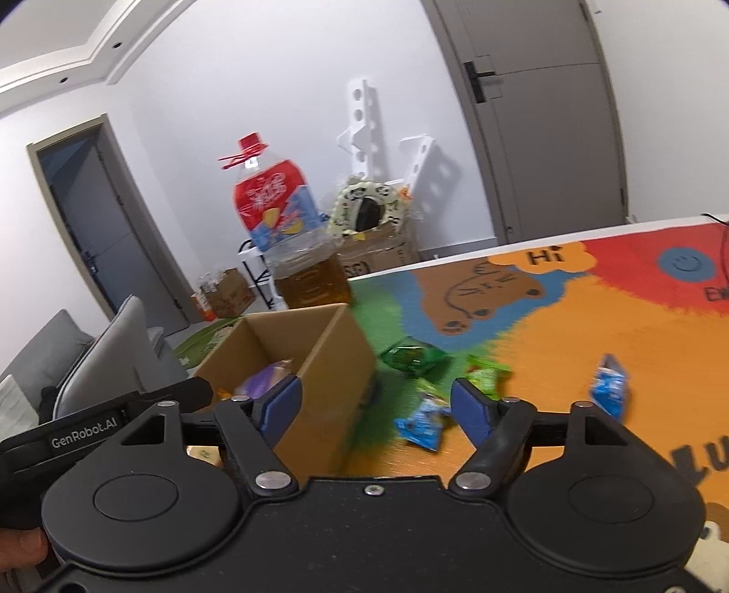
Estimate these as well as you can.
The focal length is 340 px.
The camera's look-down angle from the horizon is 28°.
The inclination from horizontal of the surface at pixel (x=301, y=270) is 90°.
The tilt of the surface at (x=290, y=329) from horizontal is 87°.
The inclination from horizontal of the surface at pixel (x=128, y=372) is 68°.
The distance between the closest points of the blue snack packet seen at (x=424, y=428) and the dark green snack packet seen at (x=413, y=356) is 3.0 centimetres.
